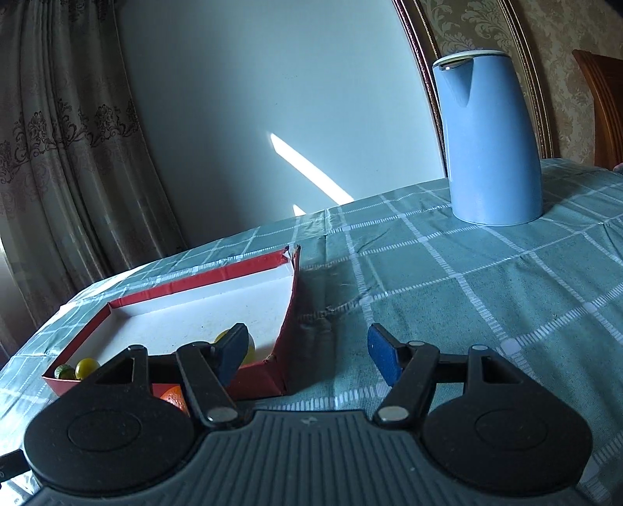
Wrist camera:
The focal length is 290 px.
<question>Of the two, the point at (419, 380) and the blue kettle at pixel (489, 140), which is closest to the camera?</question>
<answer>The point at (419, 380).</answer>
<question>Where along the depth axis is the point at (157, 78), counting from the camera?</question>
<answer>Its depth is about 102.9 cm.</answer>
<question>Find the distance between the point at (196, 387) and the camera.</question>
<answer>Roughly 6.6 cm.</answer>
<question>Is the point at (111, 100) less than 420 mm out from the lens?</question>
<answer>No</answer>
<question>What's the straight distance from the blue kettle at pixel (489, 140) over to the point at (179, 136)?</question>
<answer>That's roughly 124.3 cm.</answer>
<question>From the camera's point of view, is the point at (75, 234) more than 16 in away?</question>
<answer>Yes</answer>
